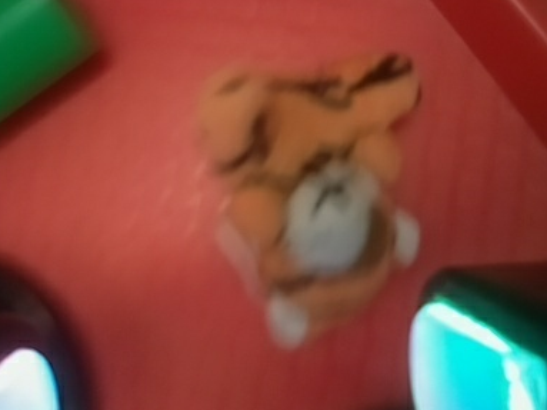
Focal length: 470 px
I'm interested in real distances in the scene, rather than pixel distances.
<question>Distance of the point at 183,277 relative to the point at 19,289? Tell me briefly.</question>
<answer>approx 44 mm</answer>
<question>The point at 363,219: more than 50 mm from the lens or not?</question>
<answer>yes</answer>
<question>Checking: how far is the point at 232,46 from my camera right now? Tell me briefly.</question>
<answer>Looks like 122 mm.</answer>
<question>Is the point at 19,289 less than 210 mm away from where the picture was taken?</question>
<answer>yes</answer>
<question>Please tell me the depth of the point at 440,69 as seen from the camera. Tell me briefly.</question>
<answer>The point at 440,69 sits about 121 mm away.</answer>
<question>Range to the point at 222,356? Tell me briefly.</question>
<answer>Roughly 122 mm from the viewpoint.</answer>
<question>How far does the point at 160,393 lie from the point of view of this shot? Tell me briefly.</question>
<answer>About 123 mm from the camera.</answer>
